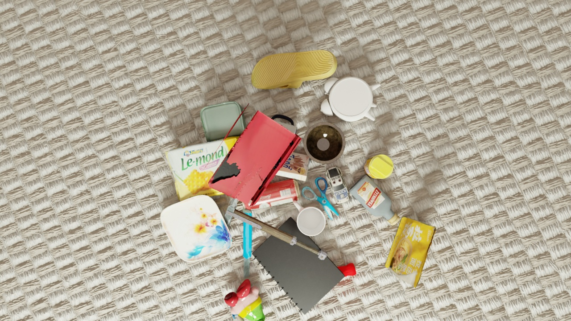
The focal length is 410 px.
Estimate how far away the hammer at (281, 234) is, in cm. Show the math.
Edge pixels: (230, 204), (323, 259)
Physical span across the view ~ 31.2 cm
Span in the image = sqrt((323 - 230)**2 + (259 - 204)**2) = 108 px
Distance from the camera = focal length * physical span / span in the image = 410 * 31.2 / 108 = 118.4 cm
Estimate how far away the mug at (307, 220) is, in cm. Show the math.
Edge pixels: (294, 201), (321, 232)
Physical span across the view ~ 12.1 cm
Span in the image = sqrt((321 - 294)**2 + (232 - 201)**2) = 41 px
Distance from the camera = focal length * physical span / span in the image = 410 * 12.1 / 41 = 121.0 cm
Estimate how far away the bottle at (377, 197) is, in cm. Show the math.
Edge pixels: (357, 182), (397, 222)
Physical span across the view ~ 16.7 cm
Span in the image = sqrt((397 - 357)**2 + (222 - 182)**2) = 57 px
Distance from the camera = focal length * physical span / span in the image = 410 * 16.7 / 57 = 120.1 cm
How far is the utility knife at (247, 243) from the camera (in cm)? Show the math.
Edge pixels: (248, 209), (246, 278)
Physical span across the view ~ 20.6 cm
Span in the image = sqrt((248 - 246)**2 + (278 - 209)**2) = 69 px
Distance from the camera = focal length * physical span / span in the image = 410 * 20.6 / 69 = 122.4 cm
